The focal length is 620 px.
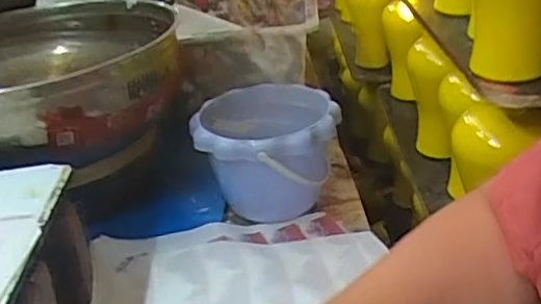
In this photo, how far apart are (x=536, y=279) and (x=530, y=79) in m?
0.273

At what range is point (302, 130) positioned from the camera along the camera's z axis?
2.108 feet

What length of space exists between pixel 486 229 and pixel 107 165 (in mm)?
473

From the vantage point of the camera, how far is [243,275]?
61.4cm

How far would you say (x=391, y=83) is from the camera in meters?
1.259

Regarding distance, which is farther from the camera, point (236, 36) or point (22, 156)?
point (236, 36)

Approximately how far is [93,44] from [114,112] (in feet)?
1.117

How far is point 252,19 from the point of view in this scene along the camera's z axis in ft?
4.832

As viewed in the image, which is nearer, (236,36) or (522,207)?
(522,207)

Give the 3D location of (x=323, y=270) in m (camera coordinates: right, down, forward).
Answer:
(0.051, 0.116, 0.613)

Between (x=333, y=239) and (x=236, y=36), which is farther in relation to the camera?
(x=236, y=36)

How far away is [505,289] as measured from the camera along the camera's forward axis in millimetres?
364

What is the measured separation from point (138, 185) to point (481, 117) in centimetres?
42.5

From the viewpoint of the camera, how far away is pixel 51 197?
0.523 meters

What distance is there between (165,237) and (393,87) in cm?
69.3

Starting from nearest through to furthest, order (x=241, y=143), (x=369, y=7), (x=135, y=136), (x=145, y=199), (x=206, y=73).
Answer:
(x=241, y=143) < (x=135, y=136) < (x=145, y=199) < (x=206, y=73) < (x=369, y=7)

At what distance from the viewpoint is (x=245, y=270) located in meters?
0.621

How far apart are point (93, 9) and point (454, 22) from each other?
54.1cm

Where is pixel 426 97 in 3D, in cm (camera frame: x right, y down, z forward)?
(22.6, -8.0, 90.8)

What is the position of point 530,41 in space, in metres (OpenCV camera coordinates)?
(0.235, -0.100, 0.564)

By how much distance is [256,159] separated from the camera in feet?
2.076

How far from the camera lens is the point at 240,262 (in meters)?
0.633

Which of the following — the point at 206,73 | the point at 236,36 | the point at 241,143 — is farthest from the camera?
the point at 206,73
